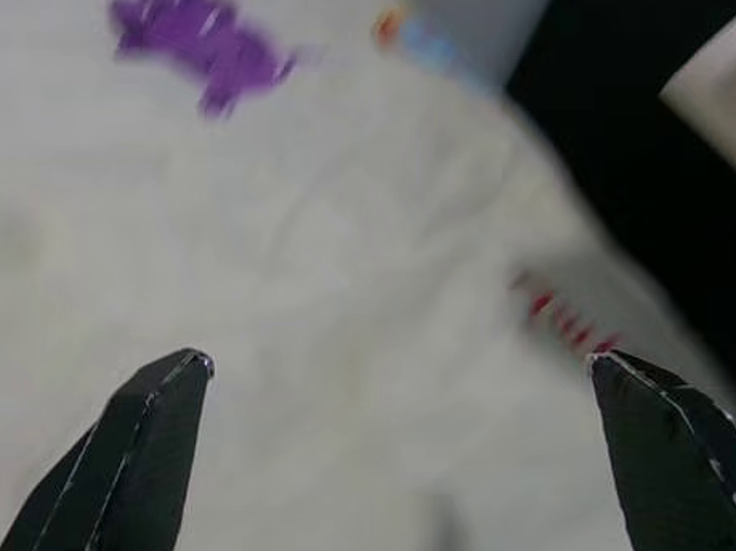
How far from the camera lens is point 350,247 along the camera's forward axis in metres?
0.277

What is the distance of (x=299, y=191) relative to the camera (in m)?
0.294

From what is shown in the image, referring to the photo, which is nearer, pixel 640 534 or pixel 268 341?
pixel 640 534

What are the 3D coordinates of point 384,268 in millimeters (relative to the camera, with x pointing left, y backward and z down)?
(-6, -273, -3)

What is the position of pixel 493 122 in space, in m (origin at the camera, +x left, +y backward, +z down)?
(-0.078, -0.411, -0.097)

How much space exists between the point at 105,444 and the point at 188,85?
0.915 ft

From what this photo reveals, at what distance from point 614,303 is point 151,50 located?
0.886 feet

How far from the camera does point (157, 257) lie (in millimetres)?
239

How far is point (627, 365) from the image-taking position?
0.104m

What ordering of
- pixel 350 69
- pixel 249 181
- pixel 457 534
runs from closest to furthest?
1. pixel 457 534
2. pixel 249 181
3. pixel 350 69

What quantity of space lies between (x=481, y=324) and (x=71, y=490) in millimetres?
210

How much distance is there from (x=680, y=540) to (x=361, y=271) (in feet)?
0.637

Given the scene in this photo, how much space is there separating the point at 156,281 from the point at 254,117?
0.126 m

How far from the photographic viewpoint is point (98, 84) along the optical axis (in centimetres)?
30.2

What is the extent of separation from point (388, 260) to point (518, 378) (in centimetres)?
7.1

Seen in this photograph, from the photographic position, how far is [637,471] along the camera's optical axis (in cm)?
9.6

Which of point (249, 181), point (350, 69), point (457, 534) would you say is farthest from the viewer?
point (350, 69)

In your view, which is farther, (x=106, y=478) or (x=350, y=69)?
(x=350, y=69)

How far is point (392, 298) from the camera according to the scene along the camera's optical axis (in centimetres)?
26.3

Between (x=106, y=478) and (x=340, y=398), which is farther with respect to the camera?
(x=340, y=398)

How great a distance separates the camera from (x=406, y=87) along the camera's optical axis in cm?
40.1

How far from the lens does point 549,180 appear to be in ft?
1.264

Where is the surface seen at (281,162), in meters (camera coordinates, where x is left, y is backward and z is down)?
(0.042, -0.307, -0.054)
